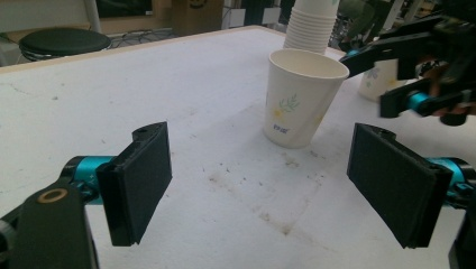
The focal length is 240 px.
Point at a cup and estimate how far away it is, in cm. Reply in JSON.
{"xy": [307, 76], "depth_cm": 19.4}
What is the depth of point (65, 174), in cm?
7.6
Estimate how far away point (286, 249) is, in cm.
16.1
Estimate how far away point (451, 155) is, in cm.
28.1
